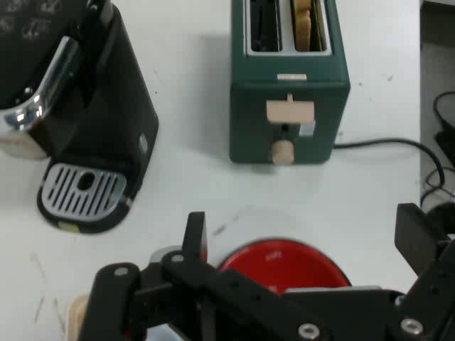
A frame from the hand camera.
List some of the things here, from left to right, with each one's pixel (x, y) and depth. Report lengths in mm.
1. black coffee machine: [74, 93], 386 mm
2. red bowl: [279, 266], 490 mm
3. green toaster: [290, 89], 444 mm
4. bread slice: [306, 45], 479 mm

